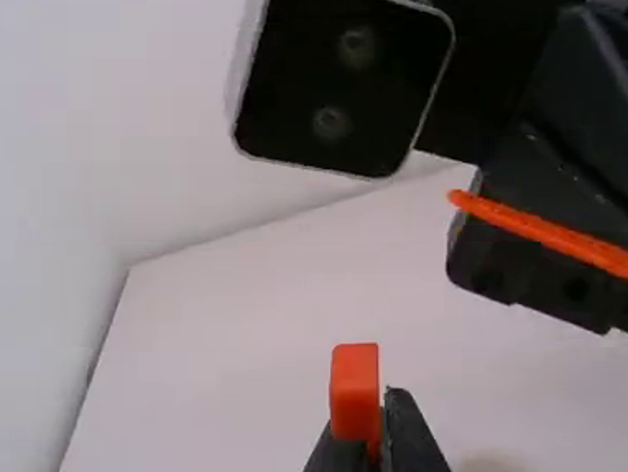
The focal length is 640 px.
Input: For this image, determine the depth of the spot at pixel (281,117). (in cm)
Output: 14cm
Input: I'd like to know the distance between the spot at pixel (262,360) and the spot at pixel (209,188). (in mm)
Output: 345mm
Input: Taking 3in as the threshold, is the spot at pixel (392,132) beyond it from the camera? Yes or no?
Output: Yes
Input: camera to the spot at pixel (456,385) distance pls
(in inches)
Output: 22in
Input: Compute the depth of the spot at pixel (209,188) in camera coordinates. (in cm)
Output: 95cm
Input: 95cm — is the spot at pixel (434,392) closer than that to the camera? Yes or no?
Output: Yes
